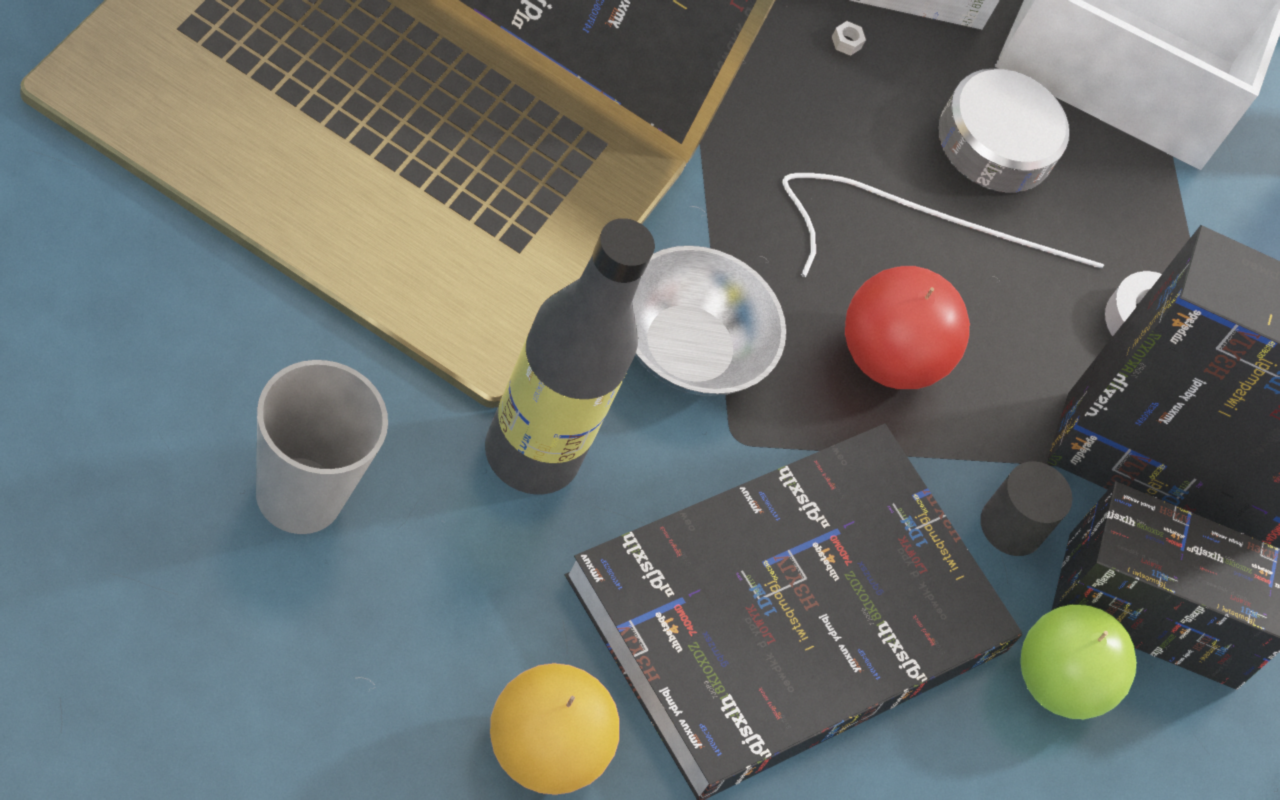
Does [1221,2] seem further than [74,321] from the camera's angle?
Yes

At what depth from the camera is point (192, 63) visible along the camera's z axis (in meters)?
1.598

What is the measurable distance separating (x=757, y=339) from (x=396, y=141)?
0.262m

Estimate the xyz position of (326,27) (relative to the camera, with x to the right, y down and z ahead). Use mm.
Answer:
(-203, -241, 1638)

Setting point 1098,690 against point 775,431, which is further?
point 775,431

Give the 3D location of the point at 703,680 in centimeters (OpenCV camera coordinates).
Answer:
(3.7, 16.1, 145.4)

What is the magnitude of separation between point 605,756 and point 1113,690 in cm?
31.7

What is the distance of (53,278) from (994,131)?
632mm

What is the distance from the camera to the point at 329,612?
144.5cm

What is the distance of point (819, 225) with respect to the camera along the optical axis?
1676 mm

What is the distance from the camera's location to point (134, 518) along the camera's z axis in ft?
4.736

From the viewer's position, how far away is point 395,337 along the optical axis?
153.6 cm

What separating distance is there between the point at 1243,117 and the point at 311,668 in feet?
2.688

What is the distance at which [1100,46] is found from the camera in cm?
173.5

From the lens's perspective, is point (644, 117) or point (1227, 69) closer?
point (644, 117)

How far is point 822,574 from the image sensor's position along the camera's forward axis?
151.0cm

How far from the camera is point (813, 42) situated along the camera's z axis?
1.756 m
